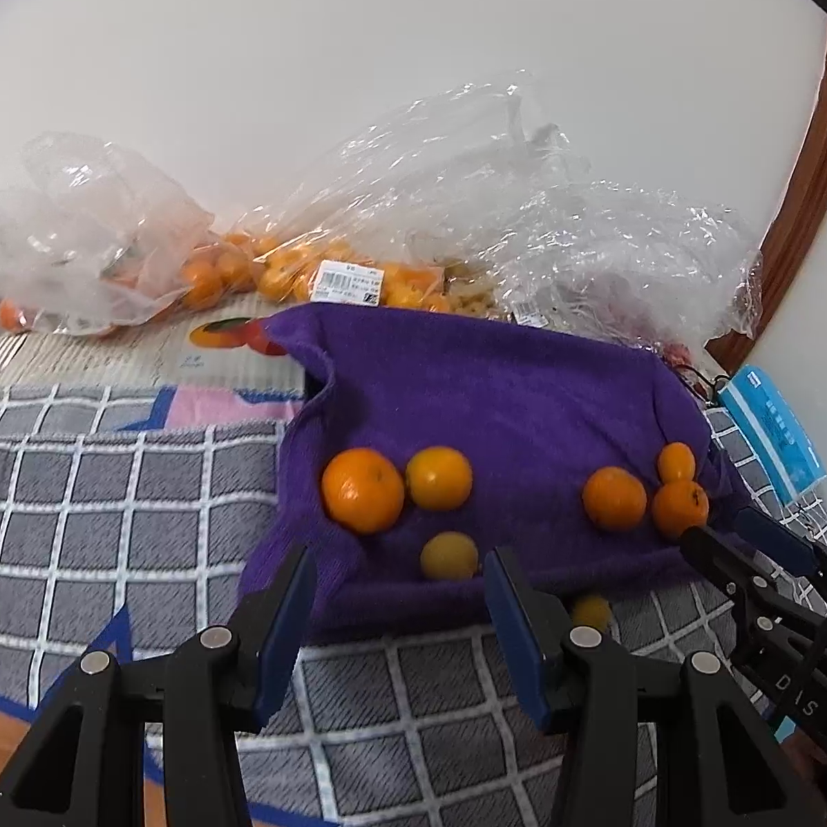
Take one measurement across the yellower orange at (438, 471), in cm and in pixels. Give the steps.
Physical size ≈ 3.2 cm
Edge pixels: (438, 446), (438, 510)
Apparent size = 510 - 446 = 64 px
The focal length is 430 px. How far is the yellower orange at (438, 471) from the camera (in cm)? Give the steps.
Distance from the camera = focal length * physical size / apparent size = 430 * 3.2 / 64 = 21.5 cm
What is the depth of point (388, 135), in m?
0.261
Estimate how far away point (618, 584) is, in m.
0.195
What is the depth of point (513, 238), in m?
0.331
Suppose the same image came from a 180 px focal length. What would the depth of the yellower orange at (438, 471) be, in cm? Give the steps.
Distance from the camera = focal length * physical size / apparent size = 180 * 3.2 / 64 = 9.0 cm
